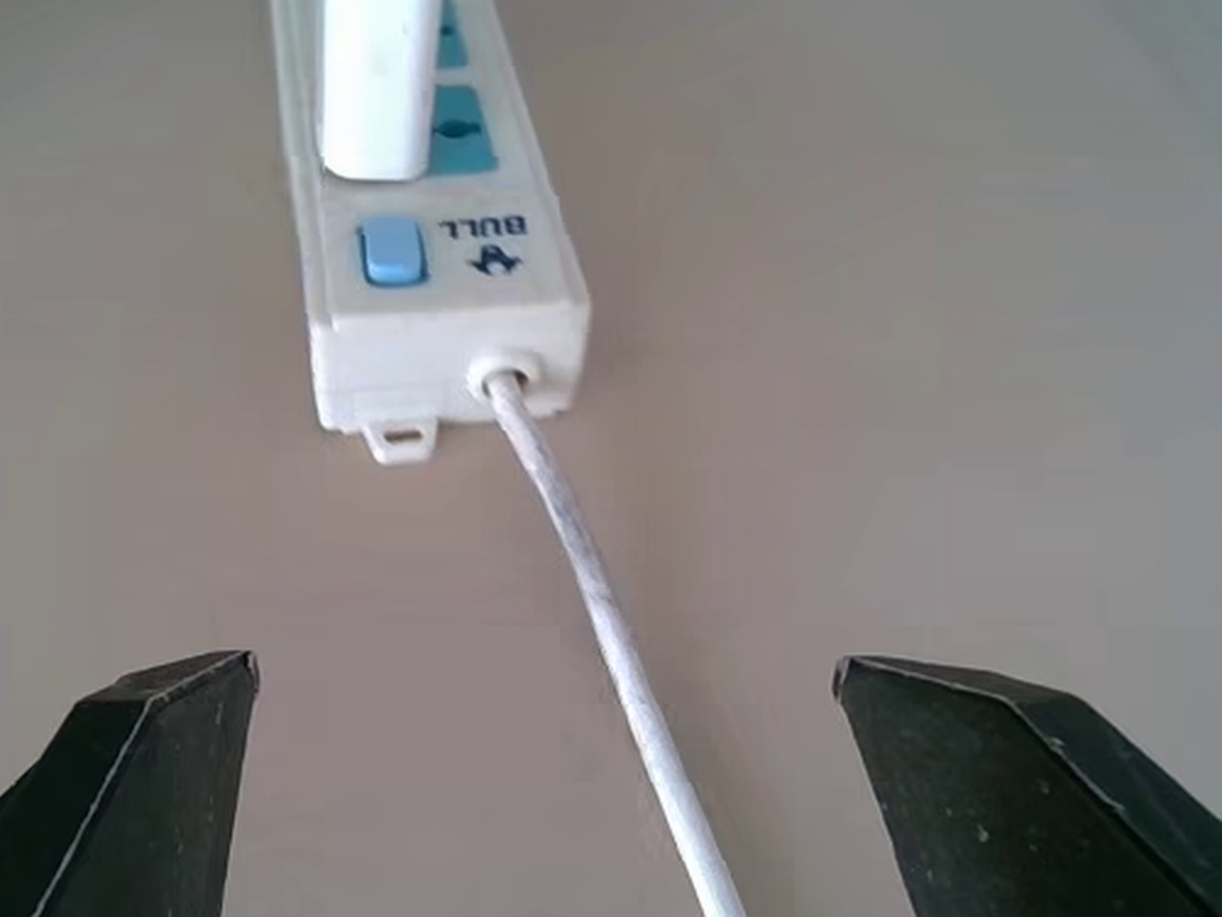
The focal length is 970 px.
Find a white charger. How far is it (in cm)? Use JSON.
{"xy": [377, 84], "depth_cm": 18.8}
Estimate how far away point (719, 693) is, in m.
0.195
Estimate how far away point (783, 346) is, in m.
0.247
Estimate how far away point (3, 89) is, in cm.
27.0
